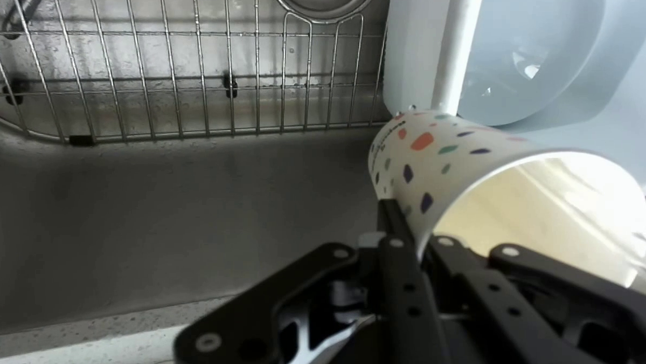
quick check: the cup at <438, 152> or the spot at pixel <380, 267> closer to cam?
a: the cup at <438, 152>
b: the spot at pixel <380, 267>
b
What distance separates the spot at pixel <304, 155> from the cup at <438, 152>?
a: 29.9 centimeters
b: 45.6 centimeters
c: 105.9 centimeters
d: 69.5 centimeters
a
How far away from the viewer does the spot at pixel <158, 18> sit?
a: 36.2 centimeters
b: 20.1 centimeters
a
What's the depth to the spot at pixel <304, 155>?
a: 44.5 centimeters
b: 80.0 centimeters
a
